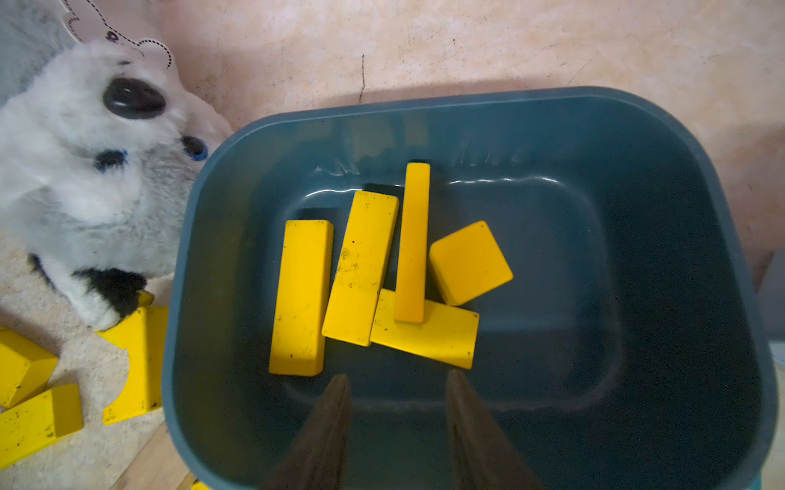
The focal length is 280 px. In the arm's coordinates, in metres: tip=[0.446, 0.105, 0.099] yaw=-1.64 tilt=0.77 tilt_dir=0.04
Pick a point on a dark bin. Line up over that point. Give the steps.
Dark bin: at (701, 179)
Where the gripper would land: (409, 369)
Gap right in the image ≈ 0.130 m
Gap up in the image ≈ 0.081 m
Image right, in the arm's axes = (cos(yaw), sin(yaw)) = (cos(-1.64), sin(-1.64)) = (-0.069, -0.998)
Image up, in the arm's axes = (-sin(yaw), cos(yaw)) = (0.998, -0.069)
Move = gap right × image right + gap up × image up = 0.130 × (-0.069, -0.998) + 0.081 × (0.998, -0.069) = (0.072, -0.135) m
Target = tip + move = (0.446, 0.105) + (0.072, -0.135) = (0.518, -0.030) m
Distance to move = √(0.072² + (-0.135)²) = 0.153 m
Lined up before the move (within 0.02 m)? 0.153 ≥ 0.02, so no
